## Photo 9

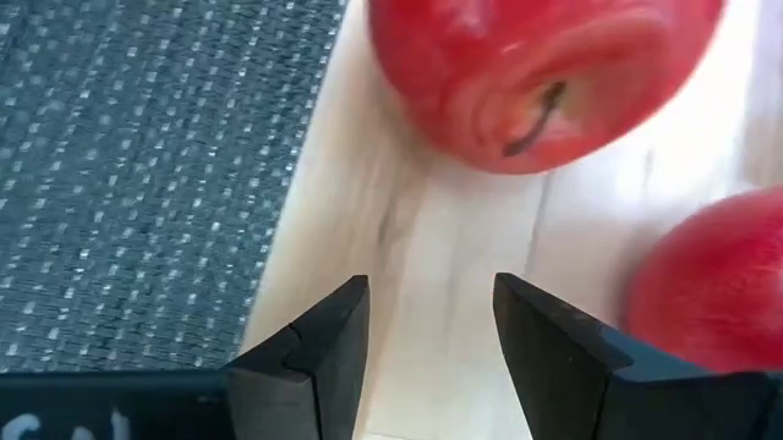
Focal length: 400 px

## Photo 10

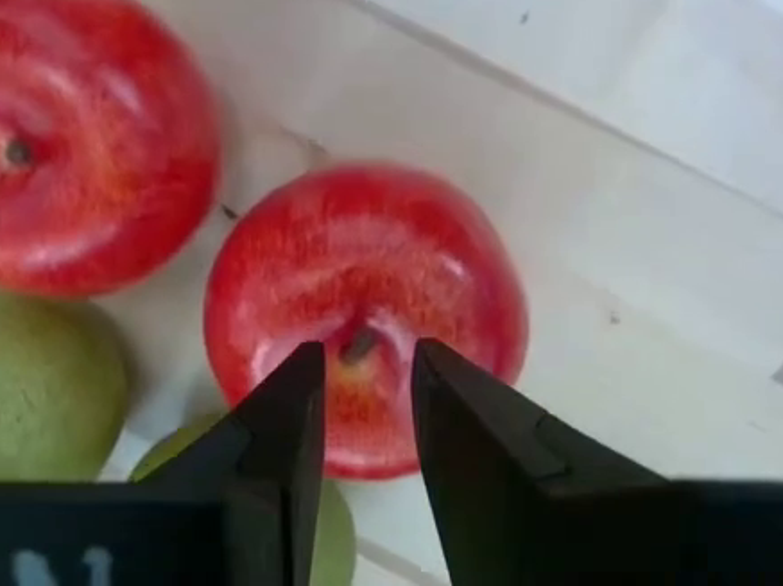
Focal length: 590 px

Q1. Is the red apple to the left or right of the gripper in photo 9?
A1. right

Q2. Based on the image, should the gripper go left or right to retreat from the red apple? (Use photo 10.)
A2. right

